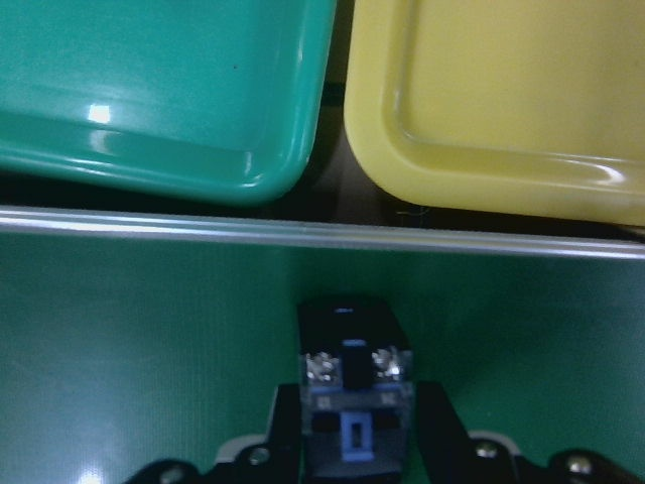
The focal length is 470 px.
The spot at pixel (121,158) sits 19.0 centimetres from the camera.
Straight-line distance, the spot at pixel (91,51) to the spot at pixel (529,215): 19.6 centimetres.
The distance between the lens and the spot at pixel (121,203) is 20.3 centimetres.
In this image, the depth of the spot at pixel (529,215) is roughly 19.3 centimetres.
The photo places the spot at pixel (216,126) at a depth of 20.6 centimetres.
